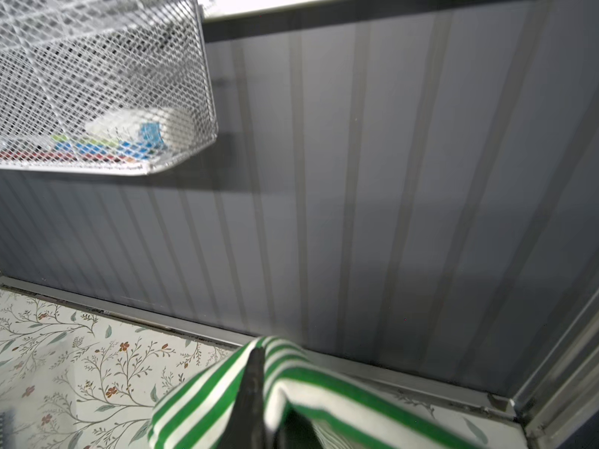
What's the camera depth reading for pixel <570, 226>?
It's 26.1 cm away.
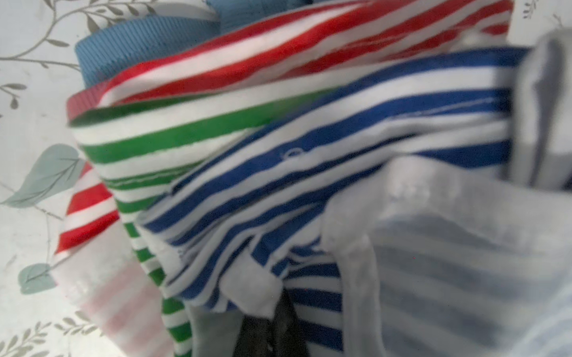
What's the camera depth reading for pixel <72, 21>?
It's 10.0 cm away.
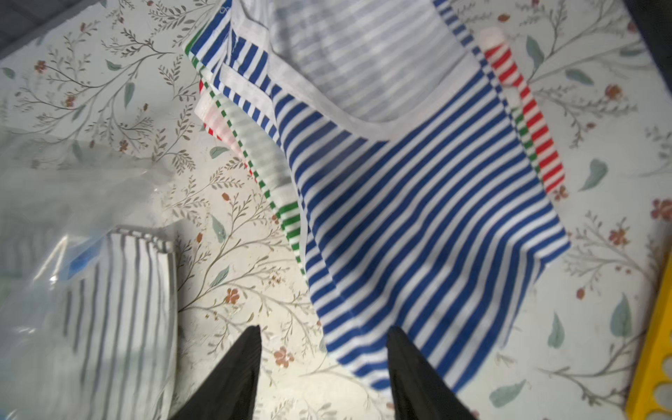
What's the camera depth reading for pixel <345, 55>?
It's 15.2 cm away.
